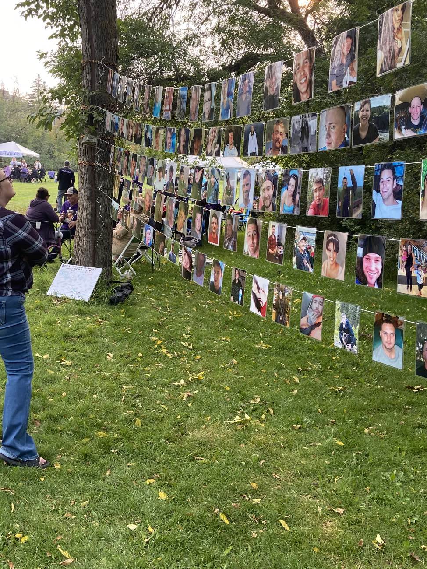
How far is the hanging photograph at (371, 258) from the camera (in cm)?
325.0
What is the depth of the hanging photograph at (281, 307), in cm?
385.0
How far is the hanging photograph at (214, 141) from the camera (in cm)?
475.4
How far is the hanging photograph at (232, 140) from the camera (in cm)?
457.8
